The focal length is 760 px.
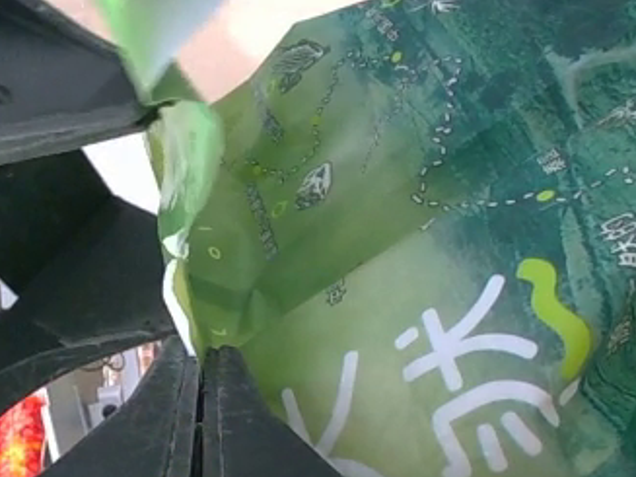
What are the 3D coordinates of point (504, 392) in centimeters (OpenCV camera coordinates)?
(3.3, 2.8, 14.3)

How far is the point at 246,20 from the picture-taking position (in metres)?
0.445

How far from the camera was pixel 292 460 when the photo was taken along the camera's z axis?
8.5cm

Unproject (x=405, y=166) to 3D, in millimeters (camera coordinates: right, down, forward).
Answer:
(19, -16, 175)

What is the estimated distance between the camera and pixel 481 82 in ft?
0.603

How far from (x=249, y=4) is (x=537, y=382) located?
351mm

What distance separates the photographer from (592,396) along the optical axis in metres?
0.141

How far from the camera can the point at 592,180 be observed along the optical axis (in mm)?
154

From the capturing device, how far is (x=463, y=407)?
14.3cm

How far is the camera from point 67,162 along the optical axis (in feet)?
0.805

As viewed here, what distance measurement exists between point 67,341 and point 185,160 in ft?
0.379

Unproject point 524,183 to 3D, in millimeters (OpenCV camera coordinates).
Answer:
(41, -11, 161)

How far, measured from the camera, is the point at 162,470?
79 mm

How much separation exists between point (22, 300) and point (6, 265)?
13 mm

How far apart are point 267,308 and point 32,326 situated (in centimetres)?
11.0

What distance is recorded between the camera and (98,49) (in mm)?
166

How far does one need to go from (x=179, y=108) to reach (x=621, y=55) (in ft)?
0.326

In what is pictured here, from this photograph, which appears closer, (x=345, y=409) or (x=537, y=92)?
(x=345, y=409)

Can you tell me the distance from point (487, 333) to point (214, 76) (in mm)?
331
